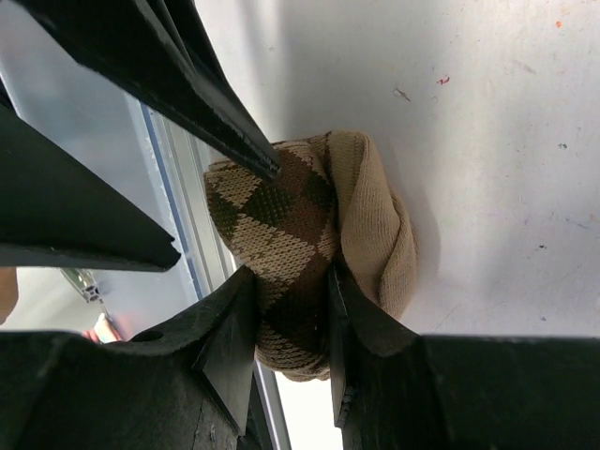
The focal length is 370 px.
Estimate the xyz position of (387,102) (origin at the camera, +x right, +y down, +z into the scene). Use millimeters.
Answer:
(27, -40, 122)

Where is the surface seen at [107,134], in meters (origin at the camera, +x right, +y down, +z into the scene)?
(-0.171, -0.076, 0.313)

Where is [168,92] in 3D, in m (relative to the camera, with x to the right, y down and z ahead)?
(-0.026, -0.025, 0.069)

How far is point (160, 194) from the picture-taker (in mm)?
277

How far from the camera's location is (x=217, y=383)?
70 millimetres

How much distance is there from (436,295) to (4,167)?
0.455ft

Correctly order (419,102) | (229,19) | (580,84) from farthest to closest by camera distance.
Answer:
(229,19), (419,102), (580,84)

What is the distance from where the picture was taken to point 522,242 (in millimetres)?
109

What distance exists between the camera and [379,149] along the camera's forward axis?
132mm

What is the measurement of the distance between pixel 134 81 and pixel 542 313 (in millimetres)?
126

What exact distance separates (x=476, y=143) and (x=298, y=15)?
0.260 feet

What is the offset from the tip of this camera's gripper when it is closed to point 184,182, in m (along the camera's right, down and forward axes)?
(-0.078, -0.046, 0.100)

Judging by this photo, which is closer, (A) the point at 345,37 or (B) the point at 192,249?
(A) the point at 345,37

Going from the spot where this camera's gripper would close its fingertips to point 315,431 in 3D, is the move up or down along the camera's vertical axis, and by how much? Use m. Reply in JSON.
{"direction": "down", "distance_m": 0.130}

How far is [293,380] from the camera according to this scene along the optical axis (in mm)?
130

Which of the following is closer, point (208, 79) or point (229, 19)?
point (208, 79)

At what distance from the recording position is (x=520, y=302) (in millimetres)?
116

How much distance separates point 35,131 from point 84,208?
0.03 meters

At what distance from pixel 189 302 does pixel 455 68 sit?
0.934 ft

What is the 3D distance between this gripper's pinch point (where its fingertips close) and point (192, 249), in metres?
0.15

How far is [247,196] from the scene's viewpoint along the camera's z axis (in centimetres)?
12.0

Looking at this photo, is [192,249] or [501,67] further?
[192,249]

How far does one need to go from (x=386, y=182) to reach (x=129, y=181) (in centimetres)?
26.0

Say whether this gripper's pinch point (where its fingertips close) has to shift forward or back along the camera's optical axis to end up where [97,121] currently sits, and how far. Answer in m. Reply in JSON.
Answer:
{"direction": "forward", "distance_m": 0.171}

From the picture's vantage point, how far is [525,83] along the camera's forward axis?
93mm

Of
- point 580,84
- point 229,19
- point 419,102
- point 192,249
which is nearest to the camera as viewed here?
point 580,84

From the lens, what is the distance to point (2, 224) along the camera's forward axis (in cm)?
8.0
